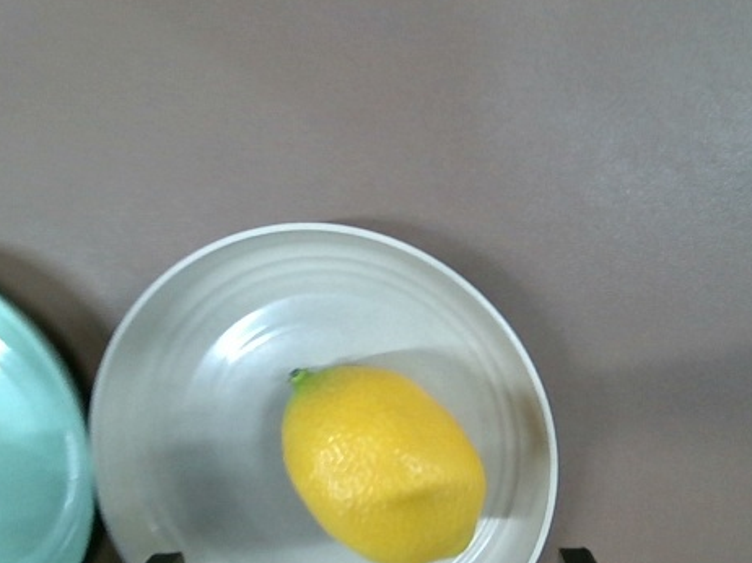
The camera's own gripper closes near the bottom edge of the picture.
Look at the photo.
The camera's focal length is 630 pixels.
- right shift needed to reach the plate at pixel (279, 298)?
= nope
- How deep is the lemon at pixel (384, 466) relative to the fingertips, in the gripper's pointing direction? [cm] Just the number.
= 5
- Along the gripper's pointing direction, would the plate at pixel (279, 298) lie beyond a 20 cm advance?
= nope
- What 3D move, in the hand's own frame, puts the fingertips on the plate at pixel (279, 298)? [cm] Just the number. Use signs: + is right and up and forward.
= [-5, 6, 11]
